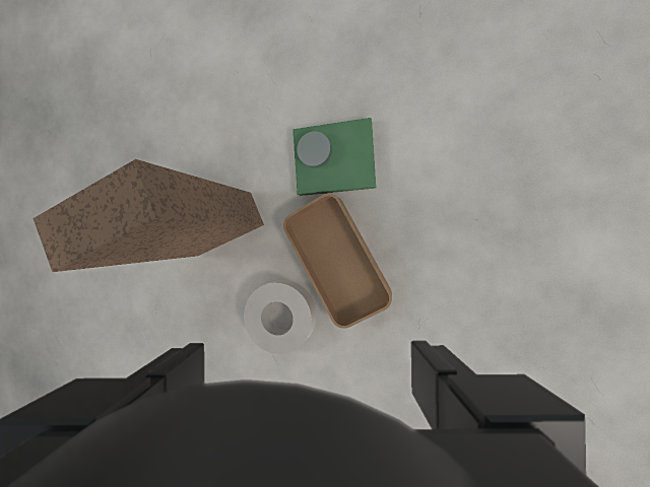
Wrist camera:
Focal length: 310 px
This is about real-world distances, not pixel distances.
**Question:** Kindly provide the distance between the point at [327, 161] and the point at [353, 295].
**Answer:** 0.127 metres

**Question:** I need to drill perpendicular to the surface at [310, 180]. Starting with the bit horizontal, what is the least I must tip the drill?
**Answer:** 90°

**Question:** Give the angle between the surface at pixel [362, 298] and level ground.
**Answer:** 0°

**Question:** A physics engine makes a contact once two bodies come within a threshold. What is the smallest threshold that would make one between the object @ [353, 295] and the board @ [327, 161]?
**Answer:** 0.003 metres

